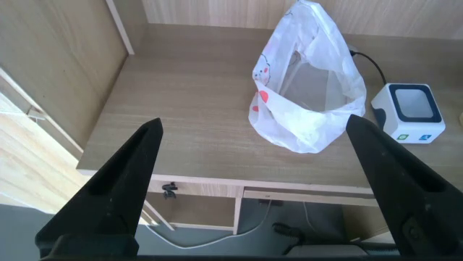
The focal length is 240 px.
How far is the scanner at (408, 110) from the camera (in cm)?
48.0
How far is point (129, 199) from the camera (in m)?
0.09
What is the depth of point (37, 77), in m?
0.37
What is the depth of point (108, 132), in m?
0.48
